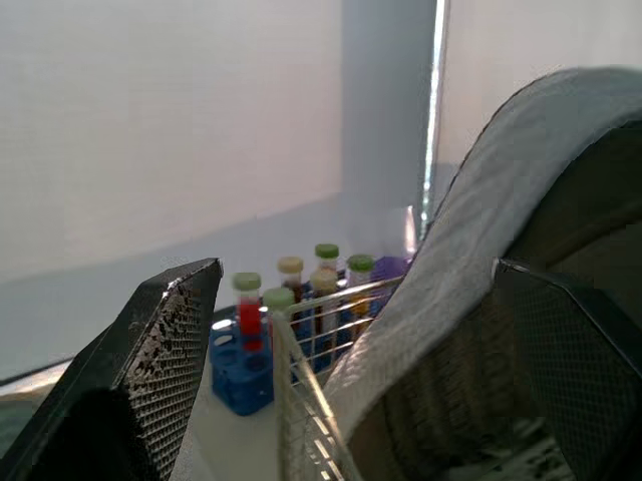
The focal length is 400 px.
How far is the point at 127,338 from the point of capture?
0.210 ft

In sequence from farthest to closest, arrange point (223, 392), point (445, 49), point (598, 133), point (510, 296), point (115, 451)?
1. point (445, 49)
2. point (223, 392)
3. point (598, 133)
4. point (510, 296)
5. point (115, 451)

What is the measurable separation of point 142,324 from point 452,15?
1.047 m

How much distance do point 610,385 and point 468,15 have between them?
3.321 feet

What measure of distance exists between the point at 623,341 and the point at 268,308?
1.429ft

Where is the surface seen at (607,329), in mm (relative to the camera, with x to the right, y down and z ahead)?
(48, 15, 66)

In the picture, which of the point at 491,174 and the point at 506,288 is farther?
the point at 491,174

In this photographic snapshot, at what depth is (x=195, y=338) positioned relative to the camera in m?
0.083

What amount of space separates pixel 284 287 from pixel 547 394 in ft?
1.559

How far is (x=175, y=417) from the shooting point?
7.3 centimetres

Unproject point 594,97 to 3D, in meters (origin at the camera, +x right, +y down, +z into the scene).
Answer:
(0.100, -0.052, 0.144)

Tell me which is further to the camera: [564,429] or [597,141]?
[597,141]

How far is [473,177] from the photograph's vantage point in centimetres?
16.0

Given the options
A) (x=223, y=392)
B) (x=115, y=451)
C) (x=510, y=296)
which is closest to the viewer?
(x=115, y=451)

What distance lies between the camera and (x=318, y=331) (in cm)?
50.4

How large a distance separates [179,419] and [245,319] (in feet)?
1.400

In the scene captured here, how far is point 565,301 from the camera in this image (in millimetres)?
75

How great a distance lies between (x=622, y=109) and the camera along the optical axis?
13.9 centimetres

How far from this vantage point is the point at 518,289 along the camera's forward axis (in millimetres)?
94

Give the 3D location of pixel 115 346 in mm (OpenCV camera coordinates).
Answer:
(-33, 17, 63)

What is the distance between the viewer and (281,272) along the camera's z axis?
0.553 m

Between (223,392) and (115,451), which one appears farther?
(223,392)
